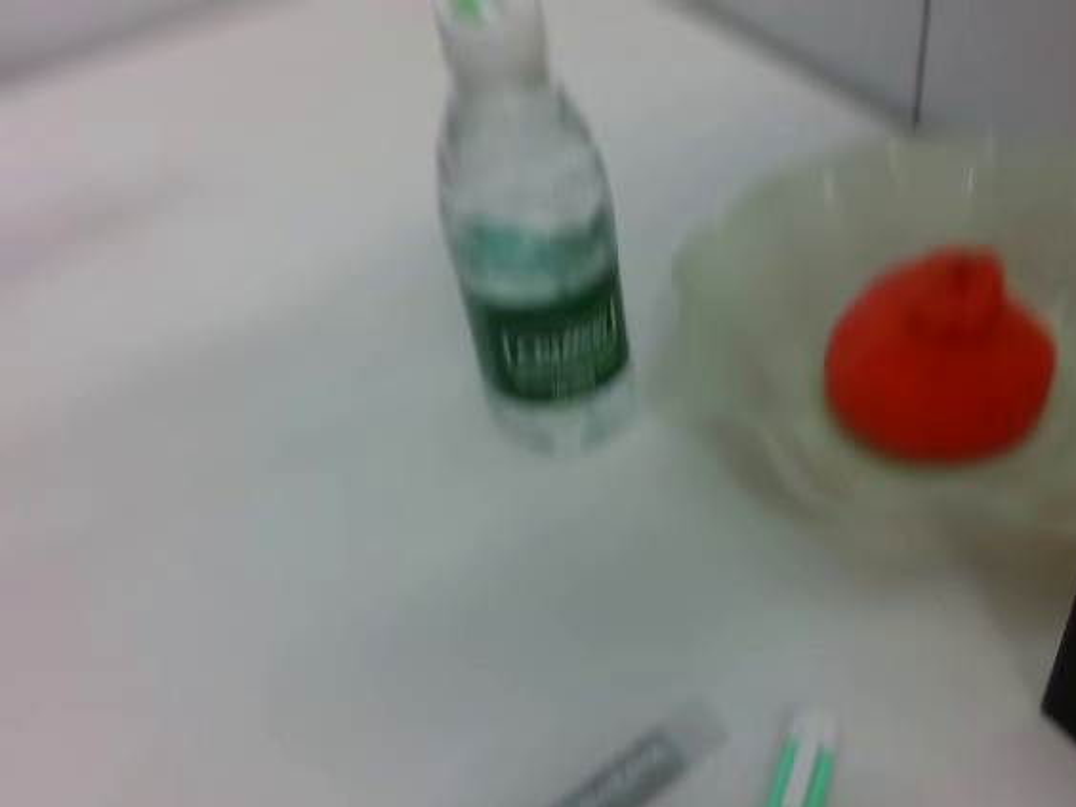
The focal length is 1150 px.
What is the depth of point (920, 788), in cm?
34.4
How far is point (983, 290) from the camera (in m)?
0.386
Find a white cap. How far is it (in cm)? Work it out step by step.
Location: (493, 39)
Opposite edges: (443, 43), (546, 43)
Size in pixels = 546 − 443 = 103 px
Real size ≈ 3.1 cm
Distance = focal length × real size / size in pixels = 1150 × 3.1 / 103 = 34.6 cm
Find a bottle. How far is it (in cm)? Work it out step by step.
Location: (527, 218)
Opposite edges: (447, 234), (610, 214)
Size in pixels = √((610 − 447)² + (234 − 214)²) = 164 px
Real size ≈ 5.5 cm
Distance = focal length × real size / size in pixels = 1150 × 5.5 / 164 = 38.6 cm
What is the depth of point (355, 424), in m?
0.475
